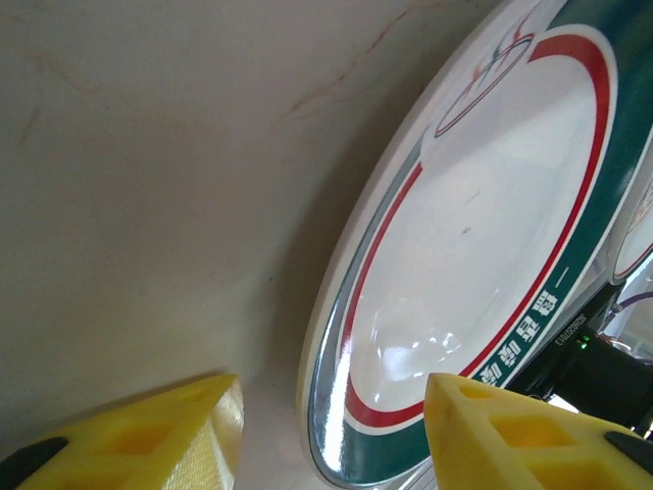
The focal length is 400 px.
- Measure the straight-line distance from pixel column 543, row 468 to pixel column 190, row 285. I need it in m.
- Roughly 0.065 m.
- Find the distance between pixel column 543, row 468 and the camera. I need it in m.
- It's 0.058 m away.
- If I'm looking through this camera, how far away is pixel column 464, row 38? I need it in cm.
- Its depth is about 9.4 cm.
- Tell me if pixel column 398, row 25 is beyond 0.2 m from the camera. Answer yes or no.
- no
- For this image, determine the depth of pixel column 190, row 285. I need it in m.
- About 0.077 m from the camera.
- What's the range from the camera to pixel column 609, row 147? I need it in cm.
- 16.0 cm.
